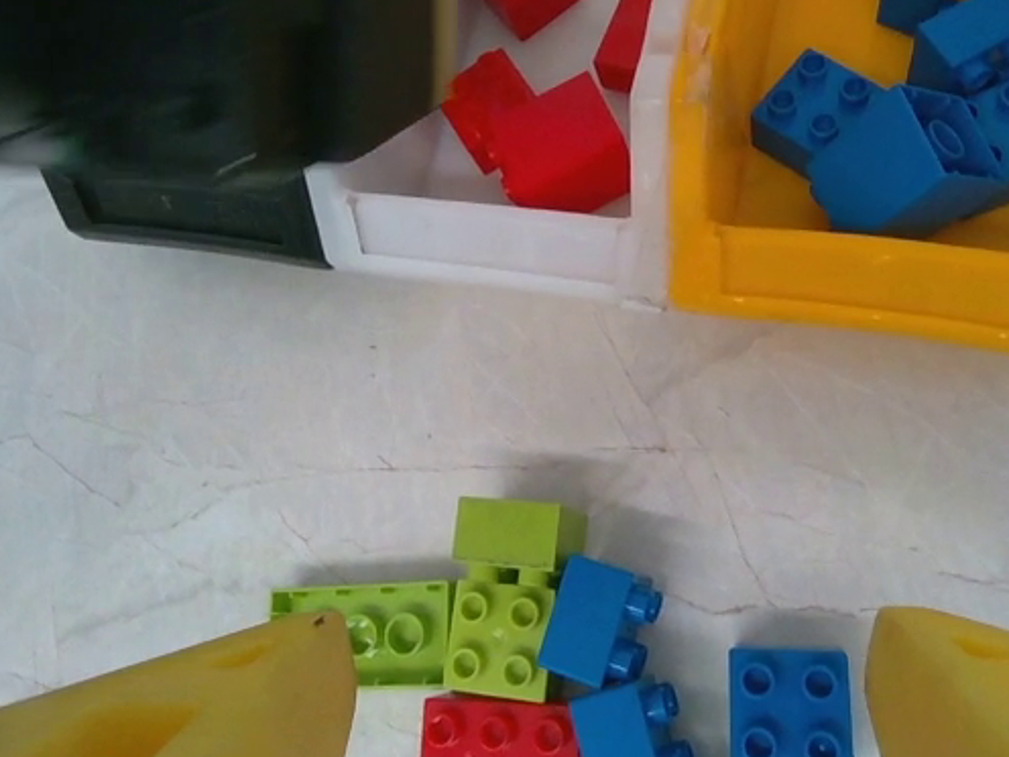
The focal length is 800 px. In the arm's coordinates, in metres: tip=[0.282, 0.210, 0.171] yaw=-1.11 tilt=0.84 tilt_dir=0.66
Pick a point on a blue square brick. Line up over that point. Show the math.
Blue square brick: at (792, 694)
Going straight down, the gripper lands at: (724, 649)
Error right in the picture ≈ 0.020 m
Error up in the picture ≈ -0.012 m
Picture right, in the arm's axes = (cos(yaw), sin(yaw)) = (cos(-1.11), sin(-1.11)) = (0.445, -0.896)
Picture up, in the arm's axes = (-sin(yaw), cos(yaw)) = (0.896, 0.445)
Move = error right * picture right + error up * picture up = 0.020 * (0.445, -0.896) + (-0.012) * (0.896, 0.445) = (-0.002, -0.023) m
New position = tip + move = (0.282, 0.210) + (-0.002, -0.023) = (0.280, 0.187) m
Length of the move = sqrt((-0.002)^2 + (-0.023)^2) = 0.023 m
Lined up before moving (within 0.02 m)? 0.023 >= 0.02, so no
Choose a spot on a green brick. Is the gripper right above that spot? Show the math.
Green brick: at (397, 621)
Going straight down, the gripper lands at: (724, 649)
Error right in the picture ≈ -0.101 m
Error up in the picture ≈ 0.009 m
Picture right, in the arm's axes = (cos(yaw), sin(yaw)) = (cos(-1.11), sin(-1.11)) = (0.445, -0.896)
Picture up, in the arm's axes = (-sin(yaw), cos(yaw)) = (0.896, 0.445)
Move = error right * picture right + error up * picture up = -0.101 * (0.445, -0.896) + 0.009 * (0.896, 0.445) = (-0.037, 0.095) m
New position = tip + move = (0.282, 0.210) + (-0.037, 0.095) = (0.245, 0.305) m
Length of the move = sqrt((-0.037)^2 + 0.095^2) = 0.102 m
Lined up (within 0.02 m)? 0.102 >= 0.02, so no
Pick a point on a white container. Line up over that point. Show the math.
White container: at (411, 210)
Going straight down, the gripper lands at: (724, 649)
Error right in the picture ≈ -0.086 m
Error up in the picture ≈ 0.132 m
Picture right, in the arm's axes = (cos(yaw), sin(yaw)) = (cos(-1.11), sin(-1.11)) = (0.445, -0.896)
Picture up, in the arm's axes = (-sin(yaw), cos(yaw)) = (0.896, 0.445)
Move = error right * picture right + error up * picture up = -0.086 * (0.445, -0.896) + 0.132 * (0.896, 0.445) = (0.080, 0.136) m
New position = tip + move = (0.282, 0.210) + (0.080, 0.136) = (0.362, 0.346) m
Length of the move = sqrt(0.080^2 + 0.136^2) = 0.158 m
Lined up before moving (within 0.02 m)? 0.158 >= 0.02, so no
